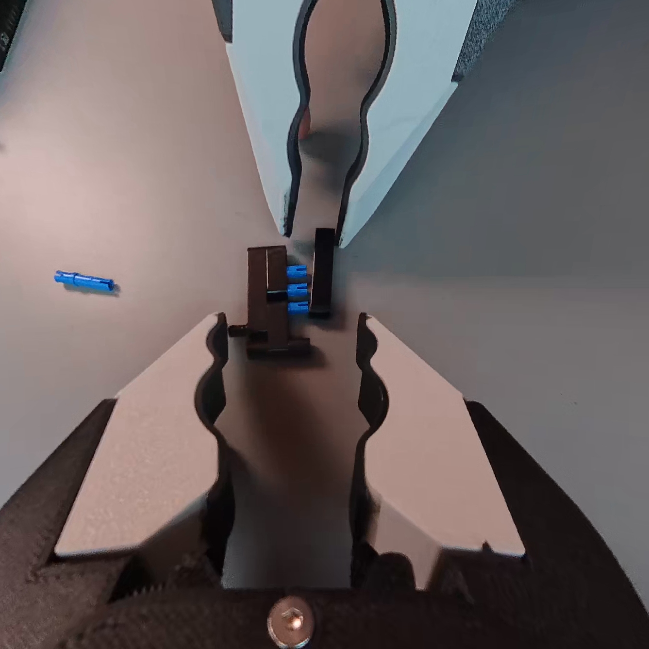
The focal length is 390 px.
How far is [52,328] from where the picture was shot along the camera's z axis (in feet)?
0.51

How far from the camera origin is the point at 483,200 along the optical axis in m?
0.18

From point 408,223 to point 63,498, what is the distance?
0.15 meters

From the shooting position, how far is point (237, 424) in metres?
0.14

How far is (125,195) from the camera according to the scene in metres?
0.18

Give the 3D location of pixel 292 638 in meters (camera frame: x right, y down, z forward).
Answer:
(-0.004, 0.043, 0.049)

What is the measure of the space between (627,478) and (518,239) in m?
0.10

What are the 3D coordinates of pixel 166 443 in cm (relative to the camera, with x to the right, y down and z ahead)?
(-3.3, 2.5, 7.7)

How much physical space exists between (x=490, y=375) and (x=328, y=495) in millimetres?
75

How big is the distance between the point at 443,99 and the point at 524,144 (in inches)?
3.06

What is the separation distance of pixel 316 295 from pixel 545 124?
0.13 metres

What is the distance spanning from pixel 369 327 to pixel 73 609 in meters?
0.10

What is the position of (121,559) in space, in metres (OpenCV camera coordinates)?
(-0.032, 0.037, 0.056)

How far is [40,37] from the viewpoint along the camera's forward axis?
206 mm

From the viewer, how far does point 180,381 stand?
0.10 meters

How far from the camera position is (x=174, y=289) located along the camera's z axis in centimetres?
16.2

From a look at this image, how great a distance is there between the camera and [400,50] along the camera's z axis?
12.0 centimetres

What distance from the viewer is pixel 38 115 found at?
190 mm
